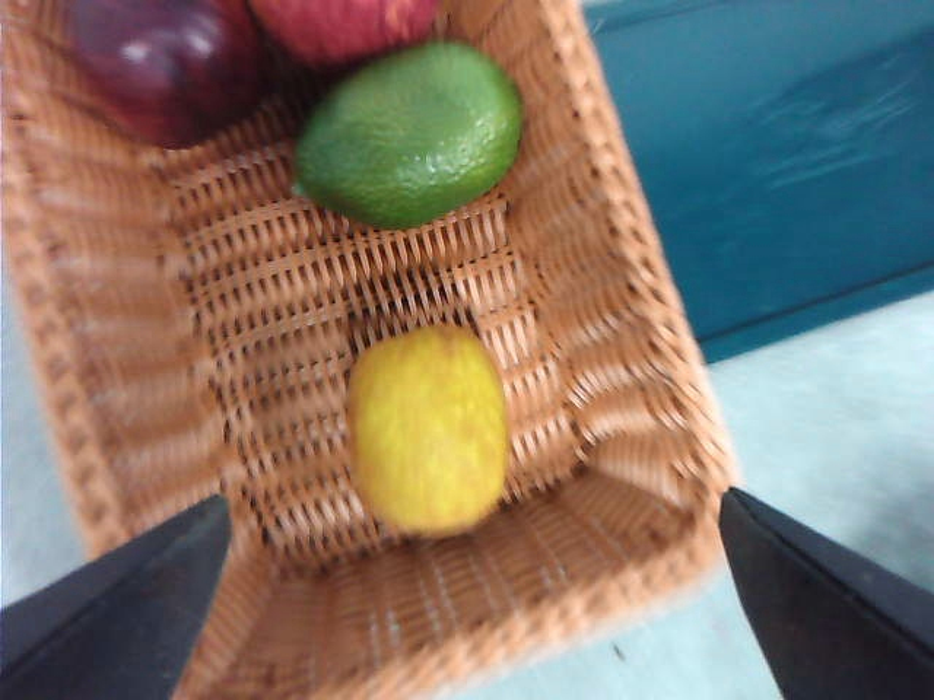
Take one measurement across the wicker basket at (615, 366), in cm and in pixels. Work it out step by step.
True size: about 19.6 cm
Edges: (43, 403), (648, 212)
Size in the image = sqrt((648 - 43)^2 + (403 - 212)^2) = 634 px
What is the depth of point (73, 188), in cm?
21.9
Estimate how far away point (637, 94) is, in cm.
28.5
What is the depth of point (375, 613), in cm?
21.9
